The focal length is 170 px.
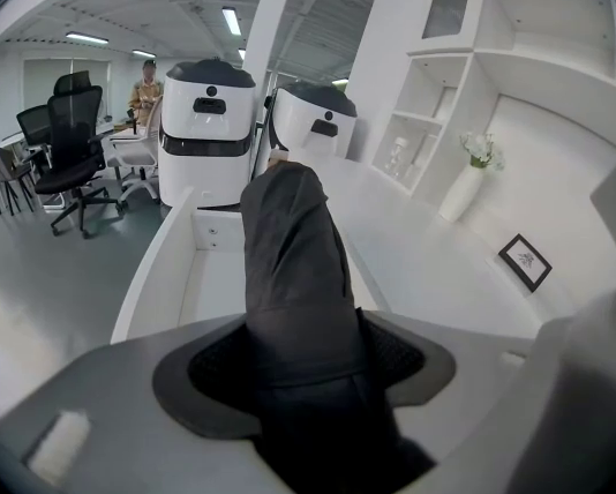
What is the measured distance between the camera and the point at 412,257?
25.8cm

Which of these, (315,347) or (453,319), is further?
(453,319)

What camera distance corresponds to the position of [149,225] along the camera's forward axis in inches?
39.84

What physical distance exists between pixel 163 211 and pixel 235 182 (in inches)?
20.11

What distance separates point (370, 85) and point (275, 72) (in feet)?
17.198

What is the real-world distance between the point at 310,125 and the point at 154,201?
1441 millimetres

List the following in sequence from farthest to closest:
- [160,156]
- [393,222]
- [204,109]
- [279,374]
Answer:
[160,156] > [204,109] > [393,222] > [279,374]

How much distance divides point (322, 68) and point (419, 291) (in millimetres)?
5785

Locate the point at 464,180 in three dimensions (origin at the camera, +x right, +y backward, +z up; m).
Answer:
(0.436, -0.362, 0.174)

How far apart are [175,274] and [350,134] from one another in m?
1.145

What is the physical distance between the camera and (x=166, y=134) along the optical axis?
2.097 feet

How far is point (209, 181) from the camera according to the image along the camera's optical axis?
0.902 m

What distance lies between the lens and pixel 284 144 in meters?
0.890

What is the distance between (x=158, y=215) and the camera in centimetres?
110.2

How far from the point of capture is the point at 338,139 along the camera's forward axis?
3.061 feet

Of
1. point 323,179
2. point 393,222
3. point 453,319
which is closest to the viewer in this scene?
point 453,319

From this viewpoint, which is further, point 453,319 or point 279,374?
point 453,319

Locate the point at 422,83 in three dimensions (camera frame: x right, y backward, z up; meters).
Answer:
(0.461, -0.434, 0.635)

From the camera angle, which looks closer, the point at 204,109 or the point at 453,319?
the point at 453,319

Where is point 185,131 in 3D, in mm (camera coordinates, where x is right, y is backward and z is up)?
(-635, -660, 578)

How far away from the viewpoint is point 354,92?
3.600 feet

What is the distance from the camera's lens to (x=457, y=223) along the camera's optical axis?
45.7 cm

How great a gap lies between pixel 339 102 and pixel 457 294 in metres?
1.077
